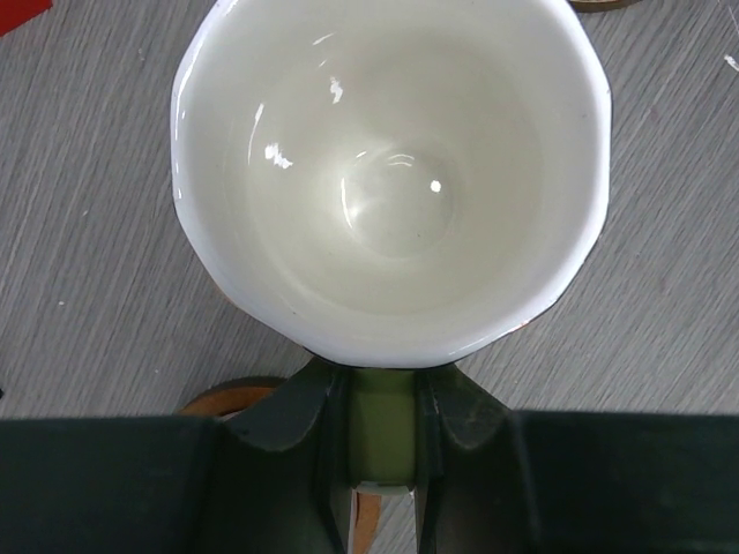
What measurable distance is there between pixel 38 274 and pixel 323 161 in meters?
0.192

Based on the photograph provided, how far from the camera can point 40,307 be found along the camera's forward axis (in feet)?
0.771

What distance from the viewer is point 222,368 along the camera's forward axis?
234 millimetres

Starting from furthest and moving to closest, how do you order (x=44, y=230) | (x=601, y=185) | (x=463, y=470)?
1. (x=44, y=230)
2. (x=601, y=185)
3. (x=463, y=470)

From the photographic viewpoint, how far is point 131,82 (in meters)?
0.214

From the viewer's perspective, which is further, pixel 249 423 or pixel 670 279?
pixel 670 279

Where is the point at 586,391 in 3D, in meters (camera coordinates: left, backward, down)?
(-0.099, -0.224, 0.053)

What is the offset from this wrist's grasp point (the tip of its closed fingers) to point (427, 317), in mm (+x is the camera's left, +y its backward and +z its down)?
(-8, 54, -11)

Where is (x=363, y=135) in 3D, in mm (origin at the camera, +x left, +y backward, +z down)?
(1, -107, -30)

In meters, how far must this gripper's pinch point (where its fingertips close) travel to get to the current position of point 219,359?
0.113

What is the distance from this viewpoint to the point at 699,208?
8.10 inches

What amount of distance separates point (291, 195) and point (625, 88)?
0.167m

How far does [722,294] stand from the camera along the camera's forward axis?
21.2 cm

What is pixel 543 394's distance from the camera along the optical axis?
22.5 cm

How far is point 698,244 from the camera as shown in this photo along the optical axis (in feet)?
0.684

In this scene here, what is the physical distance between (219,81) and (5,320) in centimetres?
21.1

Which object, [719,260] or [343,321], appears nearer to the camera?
[343,321]

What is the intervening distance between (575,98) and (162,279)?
7.63 inches

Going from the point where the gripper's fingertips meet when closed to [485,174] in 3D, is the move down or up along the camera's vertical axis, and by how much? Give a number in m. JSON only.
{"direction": "up", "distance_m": 0.040}

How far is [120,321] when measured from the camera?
0.233 m

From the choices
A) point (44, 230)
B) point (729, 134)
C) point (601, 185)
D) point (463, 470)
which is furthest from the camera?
point (44, 230)

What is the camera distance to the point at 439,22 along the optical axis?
0.095 meters

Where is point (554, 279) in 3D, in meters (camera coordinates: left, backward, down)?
(-0.035, -0.092, 0.001)

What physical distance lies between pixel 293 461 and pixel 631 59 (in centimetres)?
20.9

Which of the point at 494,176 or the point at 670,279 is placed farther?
the point at 670,279

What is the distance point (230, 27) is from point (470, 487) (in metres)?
0.086

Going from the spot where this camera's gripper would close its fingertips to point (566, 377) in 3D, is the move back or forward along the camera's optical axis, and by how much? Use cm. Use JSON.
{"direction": "forward", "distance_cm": 7.4}
